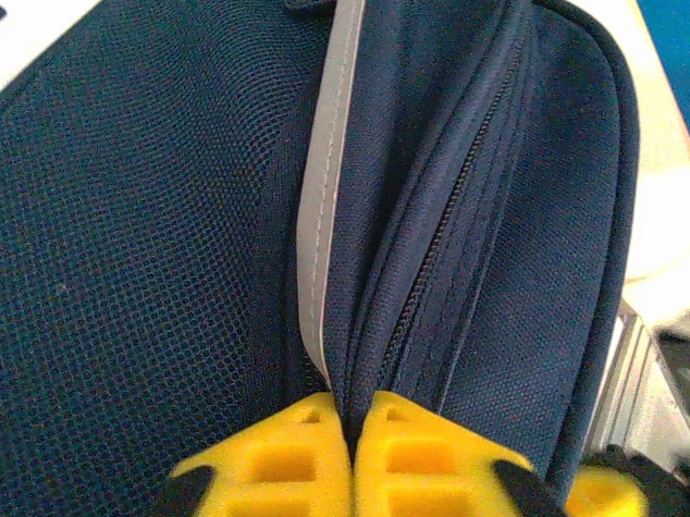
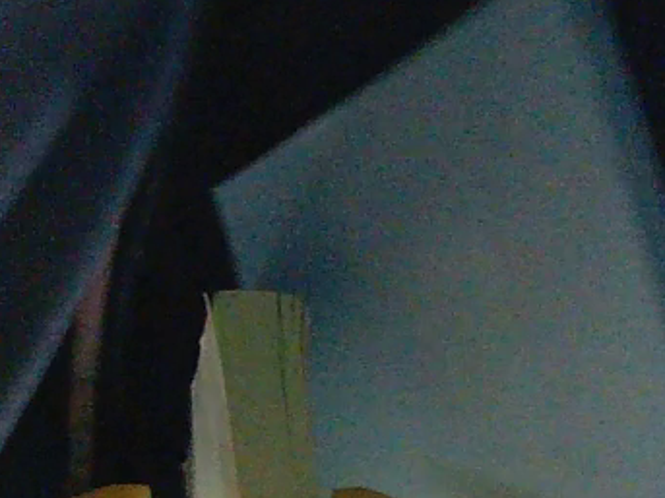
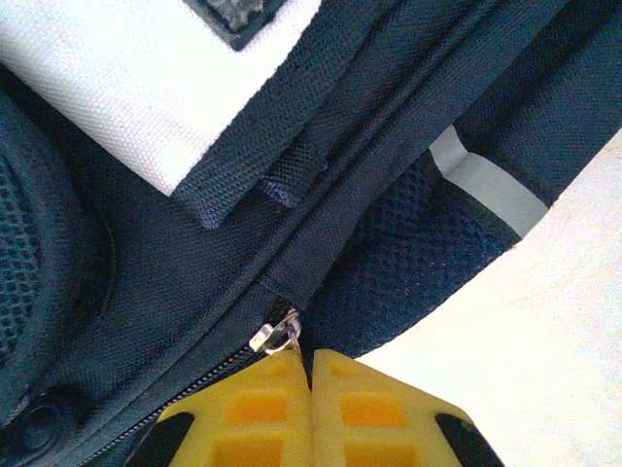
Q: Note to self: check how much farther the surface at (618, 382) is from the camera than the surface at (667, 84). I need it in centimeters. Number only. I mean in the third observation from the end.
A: 8.4
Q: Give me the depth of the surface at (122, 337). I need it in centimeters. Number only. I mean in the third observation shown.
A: 9.5
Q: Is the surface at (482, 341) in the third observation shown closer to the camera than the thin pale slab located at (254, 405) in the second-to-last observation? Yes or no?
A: no
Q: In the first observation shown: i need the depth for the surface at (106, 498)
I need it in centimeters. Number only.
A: 10.0
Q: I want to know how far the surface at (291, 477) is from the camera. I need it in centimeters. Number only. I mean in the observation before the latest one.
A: 8.8
